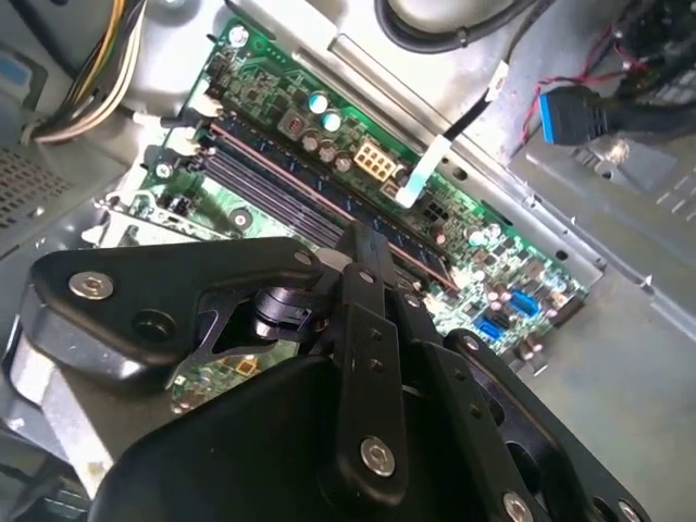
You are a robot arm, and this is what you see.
Looking through the camera, the surface at (x=605, y=407) is about 22.0 centimeters away.
Looking through the camera, the surface at (x=179, y=314) is about 7.4 centimeters away.
Looking through the camera, the surface at (x=318, y=411) is about 7.6 centimeters away.
